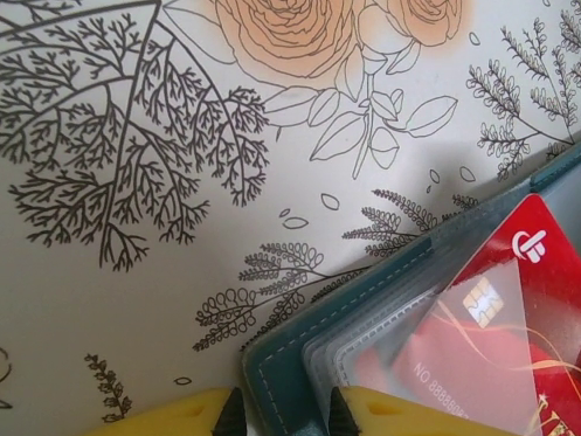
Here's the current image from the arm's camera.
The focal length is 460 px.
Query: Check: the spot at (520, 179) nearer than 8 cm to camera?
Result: no
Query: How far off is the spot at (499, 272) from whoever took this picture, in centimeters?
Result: 10.5 cm
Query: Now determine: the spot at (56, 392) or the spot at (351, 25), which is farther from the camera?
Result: the spot at (351, 25)
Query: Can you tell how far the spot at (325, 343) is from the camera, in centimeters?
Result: 9.3 cm
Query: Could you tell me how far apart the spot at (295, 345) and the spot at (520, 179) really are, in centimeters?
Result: 9.3 cm
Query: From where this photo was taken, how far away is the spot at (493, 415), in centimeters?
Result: 11.1 cm
